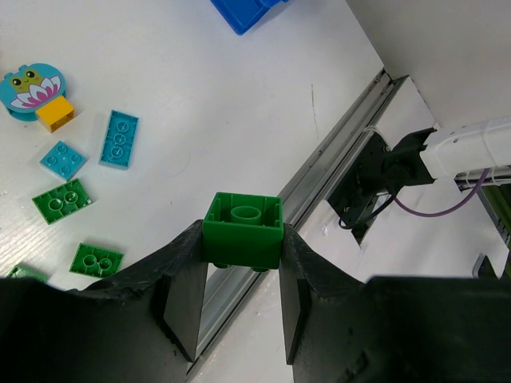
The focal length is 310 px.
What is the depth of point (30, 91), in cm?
31.7
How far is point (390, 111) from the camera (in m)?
0.660
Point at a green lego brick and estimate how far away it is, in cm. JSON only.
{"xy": [243, 231], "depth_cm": 13.3}
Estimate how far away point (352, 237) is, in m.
0.570
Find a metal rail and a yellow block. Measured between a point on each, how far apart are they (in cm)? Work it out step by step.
Metal rail: at (335, 144), depth ≈ 59.9 cm
Yellow block: at (55, 114), depth ≈ 32.6 cm
Offset across the image ≈ 36.4 cm
Depth offset = 59.9 − 32.6 = 27.3 cm
Straight-line distance = √(offset across the image² + depth offset²) = √(36.4² + 27.3²) = 45.5 cm
